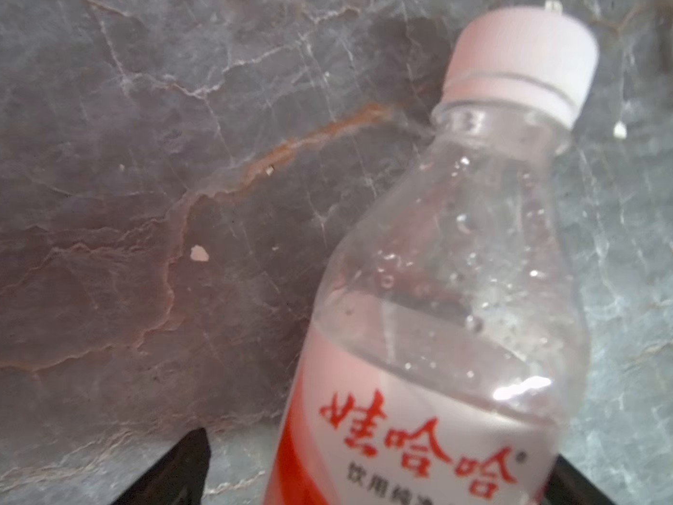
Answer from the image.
- the spot at pixel (x=29, y=443) depth: 0.134 metres
- the spot at pixel (x=138, y=276) z-depth: 0.124 metres
- more remote of the spot at pixel (x=561, y=79) and the spot at pixel (x=655, y=265): the spot at pixel (x=655, y=265)
- distance from camera to the spot at pixel (x=42, y=67): 0.119 metres
- the spot at pixel (x=29, y=443) ↔ the spot at pixel (x=42, y=67) distance: 0.131 metres
- the spot at pixel (x=400, y=54) depth (from camera): 0.109 metres
- the spot at pixel (x=347, y=9) distance to camera: 0.109 metres
